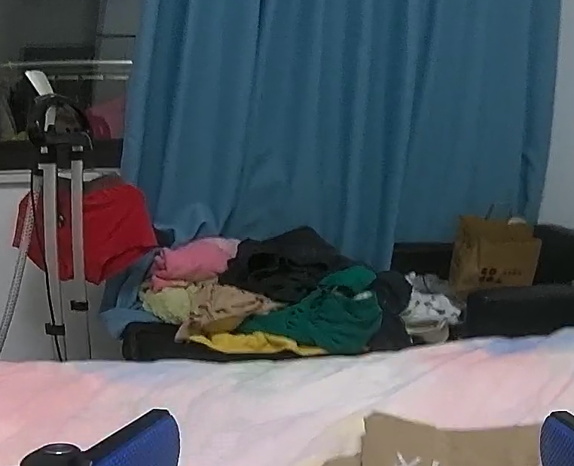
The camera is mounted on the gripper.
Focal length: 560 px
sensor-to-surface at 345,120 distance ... 6.3 feet.
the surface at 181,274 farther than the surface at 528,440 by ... 3.3 feet.
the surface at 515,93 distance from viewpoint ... 6.8 feet.
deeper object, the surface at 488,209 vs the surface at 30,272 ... The surface at 488,209.
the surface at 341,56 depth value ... 6.2 feet.
